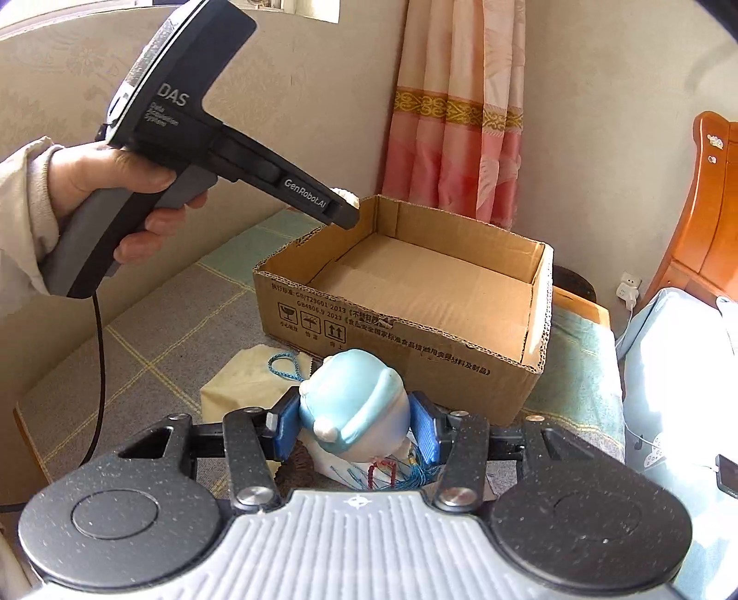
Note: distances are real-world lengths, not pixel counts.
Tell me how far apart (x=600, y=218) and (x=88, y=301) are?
1.357m

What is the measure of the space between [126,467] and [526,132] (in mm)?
1250

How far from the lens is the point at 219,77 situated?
34.9cm

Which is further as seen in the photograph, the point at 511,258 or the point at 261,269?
the point at 511,258

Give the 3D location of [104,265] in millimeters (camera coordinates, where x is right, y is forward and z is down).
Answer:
(-134, 144, -27)

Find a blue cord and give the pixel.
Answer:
(274, 371)

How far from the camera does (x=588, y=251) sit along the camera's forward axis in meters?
1.025

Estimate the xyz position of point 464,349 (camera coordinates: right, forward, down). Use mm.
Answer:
(74, 231, 23)

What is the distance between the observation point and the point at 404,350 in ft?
0.844

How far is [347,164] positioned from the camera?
2.346 ft

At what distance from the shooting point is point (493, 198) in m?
0.822

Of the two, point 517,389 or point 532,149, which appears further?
point 532,149

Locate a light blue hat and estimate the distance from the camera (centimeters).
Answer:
(355,406), 12.2 centimeters

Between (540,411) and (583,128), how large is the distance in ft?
3.434

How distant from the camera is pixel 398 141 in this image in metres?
0.786

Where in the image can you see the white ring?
(346, 194)

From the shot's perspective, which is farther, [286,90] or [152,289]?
[286,90]

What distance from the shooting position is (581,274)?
3.544 feet

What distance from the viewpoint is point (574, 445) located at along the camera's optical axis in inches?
3.07

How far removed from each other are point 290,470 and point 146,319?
26.3cm
